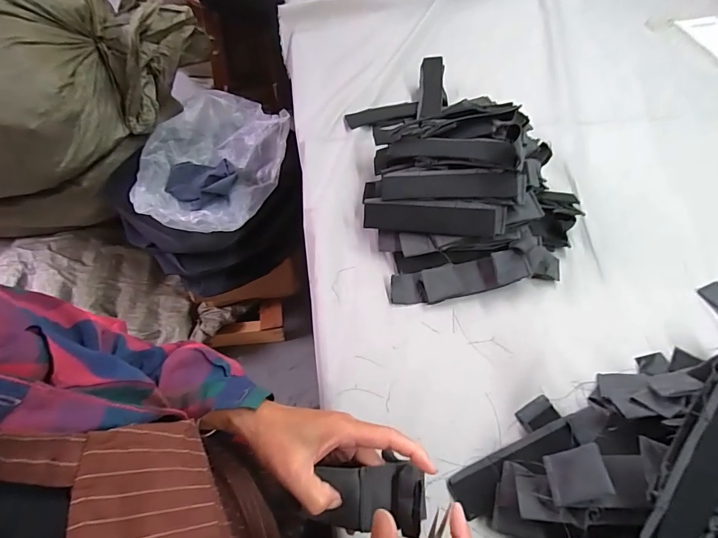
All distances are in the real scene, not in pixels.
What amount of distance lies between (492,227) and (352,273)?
20.4 cm

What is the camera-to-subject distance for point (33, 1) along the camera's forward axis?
91.4cm

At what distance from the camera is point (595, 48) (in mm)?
945

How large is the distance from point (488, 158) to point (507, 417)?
0.333m

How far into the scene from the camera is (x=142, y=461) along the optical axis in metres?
0.241

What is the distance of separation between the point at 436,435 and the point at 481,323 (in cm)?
16.5

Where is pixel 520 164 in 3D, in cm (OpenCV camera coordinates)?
(21.2, -13.8, 52.7)

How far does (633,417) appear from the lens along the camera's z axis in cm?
42.6

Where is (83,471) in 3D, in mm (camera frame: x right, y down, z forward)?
(-144, 106, 209)

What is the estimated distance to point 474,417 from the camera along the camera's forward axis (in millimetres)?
483

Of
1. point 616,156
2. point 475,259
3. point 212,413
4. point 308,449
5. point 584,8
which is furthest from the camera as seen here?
point 584,8

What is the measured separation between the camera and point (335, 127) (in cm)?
77.7

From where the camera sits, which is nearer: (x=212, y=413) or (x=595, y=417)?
(x=212, y=413)

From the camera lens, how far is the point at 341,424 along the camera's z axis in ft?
1.039

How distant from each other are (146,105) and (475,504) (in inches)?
47.37

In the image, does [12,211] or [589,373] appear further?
[12,211]

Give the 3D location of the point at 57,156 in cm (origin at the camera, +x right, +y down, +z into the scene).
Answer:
(-71.8, -26.8, 95.4)

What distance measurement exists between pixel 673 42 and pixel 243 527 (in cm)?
136.2

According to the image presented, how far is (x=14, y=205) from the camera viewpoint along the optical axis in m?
1.080

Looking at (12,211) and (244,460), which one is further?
(12,211)

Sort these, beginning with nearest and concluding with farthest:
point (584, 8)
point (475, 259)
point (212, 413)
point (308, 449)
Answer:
point (308, 449) < point (212, 413) < point (475, 259) < point (584, 8)

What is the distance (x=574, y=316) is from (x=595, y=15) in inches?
36.16

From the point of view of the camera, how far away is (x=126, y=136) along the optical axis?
3.712 ft
